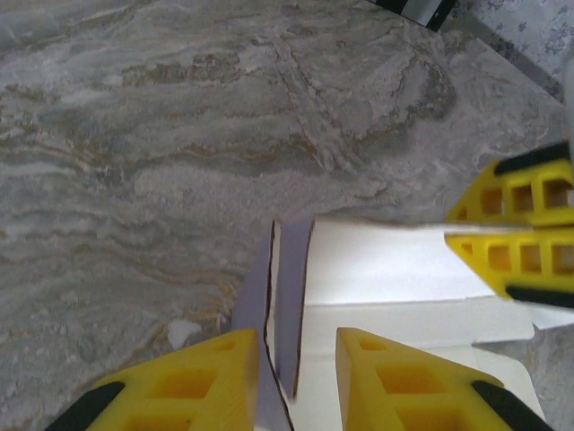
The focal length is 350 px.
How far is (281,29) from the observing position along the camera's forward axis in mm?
417

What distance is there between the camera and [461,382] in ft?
0.203

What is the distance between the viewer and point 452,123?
0.418 m

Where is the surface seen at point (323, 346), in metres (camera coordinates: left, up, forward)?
(-0.023, -0.094, 0.255)

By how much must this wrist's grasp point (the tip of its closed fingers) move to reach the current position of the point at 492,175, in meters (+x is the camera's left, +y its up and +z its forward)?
(-0.075, 0.050, 0.040)

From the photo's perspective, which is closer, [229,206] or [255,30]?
[229,206]

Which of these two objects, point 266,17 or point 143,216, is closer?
point 143,216

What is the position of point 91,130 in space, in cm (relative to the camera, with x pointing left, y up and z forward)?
(16.5, 7.1, 28.9)

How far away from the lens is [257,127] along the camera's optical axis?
33.7 cm

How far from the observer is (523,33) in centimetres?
56.5

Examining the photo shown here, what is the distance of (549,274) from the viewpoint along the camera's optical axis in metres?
0.114

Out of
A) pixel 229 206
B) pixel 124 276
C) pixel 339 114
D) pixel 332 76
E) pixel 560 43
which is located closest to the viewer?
pixel 124 276

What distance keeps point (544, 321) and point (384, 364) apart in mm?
314

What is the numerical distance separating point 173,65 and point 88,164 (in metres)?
0.137

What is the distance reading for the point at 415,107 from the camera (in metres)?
0.414

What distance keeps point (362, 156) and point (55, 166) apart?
0.882ft

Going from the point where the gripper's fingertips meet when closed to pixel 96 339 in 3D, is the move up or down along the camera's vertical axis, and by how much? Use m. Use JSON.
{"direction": "down", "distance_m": 0.044}

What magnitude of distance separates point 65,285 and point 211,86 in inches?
8.64

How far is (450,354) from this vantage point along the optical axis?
0.279 metres

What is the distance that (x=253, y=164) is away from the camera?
1.036 feet

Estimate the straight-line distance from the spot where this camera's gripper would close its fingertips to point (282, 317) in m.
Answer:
0.025

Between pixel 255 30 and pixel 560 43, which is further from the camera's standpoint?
pixel 560 43

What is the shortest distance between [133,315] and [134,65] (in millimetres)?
236

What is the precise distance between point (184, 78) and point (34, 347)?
0.838ft

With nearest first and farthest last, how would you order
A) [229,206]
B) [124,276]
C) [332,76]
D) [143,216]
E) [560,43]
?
[124,276] → [143,216] → [229,206] → [332,76] → [560,43]

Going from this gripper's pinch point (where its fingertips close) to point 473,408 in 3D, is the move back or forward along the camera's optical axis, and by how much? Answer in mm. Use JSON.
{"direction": "back", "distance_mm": 38}

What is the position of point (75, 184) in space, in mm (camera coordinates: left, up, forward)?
(164, 24, 265)
